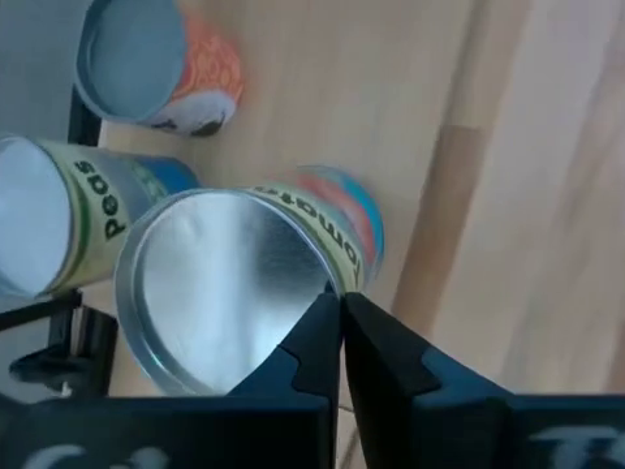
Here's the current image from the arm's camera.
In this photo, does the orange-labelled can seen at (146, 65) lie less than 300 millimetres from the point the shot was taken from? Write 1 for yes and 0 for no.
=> 1
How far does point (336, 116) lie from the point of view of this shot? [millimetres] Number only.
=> 224
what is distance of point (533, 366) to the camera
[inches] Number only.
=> 10
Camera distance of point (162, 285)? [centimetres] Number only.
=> 14
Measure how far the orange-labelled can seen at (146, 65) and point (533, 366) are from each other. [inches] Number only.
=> 10
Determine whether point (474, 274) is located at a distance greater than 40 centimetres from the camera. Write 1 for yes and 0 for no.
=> 0
